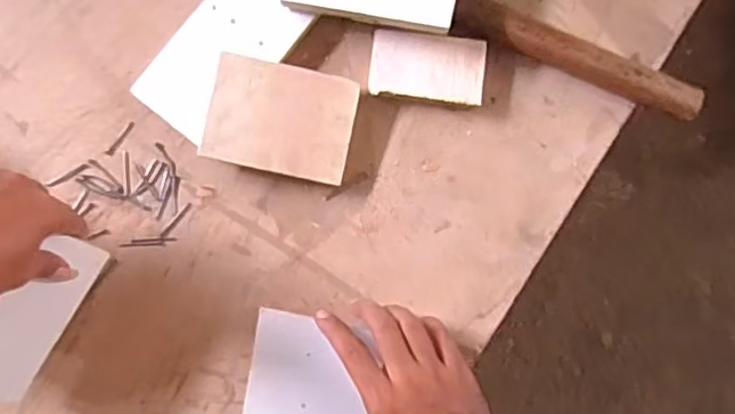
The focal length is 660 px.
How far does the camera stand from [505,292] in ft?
1.950

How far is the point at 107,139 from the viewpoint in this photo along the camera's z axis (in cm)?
56.3

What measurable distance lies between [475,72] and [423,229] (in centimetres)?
14.4

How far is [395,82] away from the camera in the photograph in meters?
0.573

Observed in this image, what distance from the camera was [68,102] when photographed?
0.559 m

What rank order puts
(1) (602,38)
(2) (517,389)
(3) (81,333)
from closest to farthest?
(3) (81,333), (1) (602,38), (2) (517,389)

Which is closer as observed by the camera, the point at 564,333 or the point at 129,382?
the point at 129,382

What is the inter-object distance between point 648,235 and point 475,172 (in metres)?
0.843

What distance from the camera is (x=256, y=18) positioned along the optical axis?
561 mm

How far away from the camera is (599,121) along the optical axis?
23.88 inches

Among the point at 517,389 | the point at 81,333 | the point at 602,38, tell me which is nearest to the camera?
the point at 81,333

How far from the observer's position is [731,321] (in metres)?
1.337

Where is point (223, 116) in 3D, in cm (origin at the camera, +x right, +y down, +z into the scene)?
(-12.4, -7.7, 54.3)

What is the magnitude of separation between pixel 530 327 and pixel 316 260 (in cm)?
79.4

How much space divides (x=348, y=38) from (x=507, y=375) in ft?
2.799

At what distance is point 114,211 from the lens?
1.832 ft

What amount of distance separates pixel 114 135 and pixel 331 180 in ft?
0.656

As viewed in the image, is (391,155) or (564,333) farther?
(564,333)

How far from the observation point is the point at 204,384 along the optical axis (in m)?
0.567

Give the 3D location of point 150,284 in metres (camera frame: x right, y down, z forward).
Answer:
(-0.192, 0.068, 0.564)

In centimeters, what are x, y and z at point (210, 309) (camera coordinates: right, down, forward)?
(-14.0, 8.9, 56.9)

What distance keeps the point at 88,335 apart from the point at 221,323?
0.116 metres
